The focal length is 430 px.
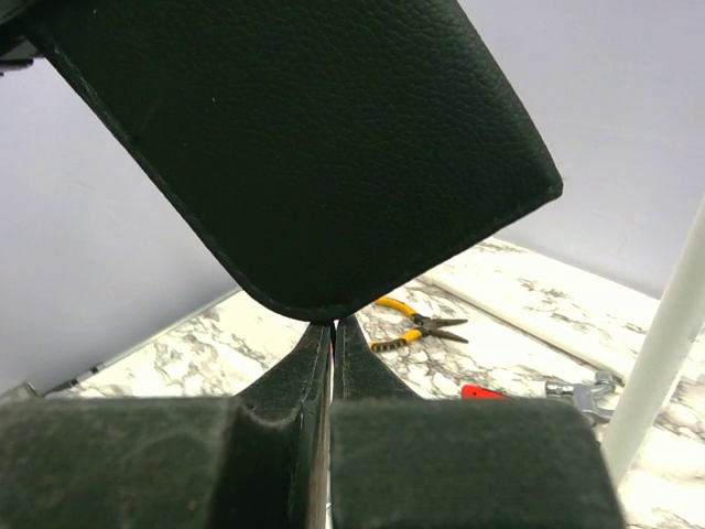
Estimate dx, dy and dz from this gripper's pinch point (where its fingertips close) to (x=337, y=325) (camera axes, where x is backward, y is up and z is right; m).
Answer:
(0.022, 0.002, 0.001)

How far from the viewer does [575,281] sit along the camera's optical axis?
708 millimetres

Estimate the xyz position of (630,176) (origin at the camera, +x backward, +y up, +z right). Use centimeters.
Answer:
(-61.7, 13.0, 39.7)

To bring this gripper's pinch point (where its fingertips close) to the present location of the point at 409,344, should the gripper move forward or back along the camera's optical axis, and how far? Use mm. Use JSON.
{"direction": "forward", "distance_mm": 476}

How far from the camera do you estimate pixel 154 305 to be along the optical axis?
715 millimetres

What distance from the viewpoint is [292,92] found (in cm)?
9.9

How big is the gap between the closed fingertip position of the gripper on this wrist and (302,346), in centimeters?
4.0

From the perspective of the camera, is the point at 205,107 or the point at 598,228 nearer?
the point at 205,107

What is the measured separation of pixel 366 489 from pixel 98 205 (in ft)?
2.23

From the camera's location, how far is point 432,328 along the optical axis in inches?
25.01

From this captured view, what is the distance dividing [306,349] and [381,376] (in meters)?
0.03

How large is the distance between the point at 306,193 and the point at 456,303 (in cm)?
60.9

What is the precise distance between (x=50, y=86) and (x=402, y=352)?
558 mm

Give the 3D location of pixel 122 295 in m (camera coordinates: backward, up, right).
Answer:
(-0.671, -0.045, -0.363)

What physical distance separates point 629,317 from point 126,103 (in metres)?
0.71

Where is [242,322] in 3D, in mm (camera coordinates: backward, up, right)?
(-693, -89, -180)

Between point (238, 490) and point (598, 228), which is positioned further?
point (598, 228)

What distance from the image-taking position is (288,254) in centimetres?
11.6

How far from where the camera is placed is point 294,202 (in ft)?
0.36

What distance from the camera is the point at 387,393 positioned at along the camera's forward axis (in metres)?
0.08

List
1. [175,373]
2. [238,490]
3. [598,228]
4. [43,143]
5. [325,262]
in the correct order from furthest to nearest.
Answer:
[598,228] > [175,373] > [43,143] > [325,262] > [238,490]

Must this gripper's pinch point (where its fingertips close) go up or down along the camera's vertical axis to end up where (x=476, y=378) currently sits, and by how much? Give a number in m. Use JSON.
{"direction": "down", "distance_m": 0.127}

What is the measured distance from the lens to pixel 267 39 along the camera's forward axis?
0.10m

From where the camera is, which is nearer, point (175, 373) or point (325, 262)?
point (325, 262)

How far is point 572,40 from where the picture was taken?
1.933ft

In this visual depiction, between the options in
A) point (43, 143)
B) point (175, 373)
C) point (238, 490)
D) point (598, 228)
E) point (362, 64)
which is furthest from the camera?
point (598, 228)

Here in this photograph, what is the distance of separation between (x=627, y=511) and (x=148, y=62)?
0.53 metres
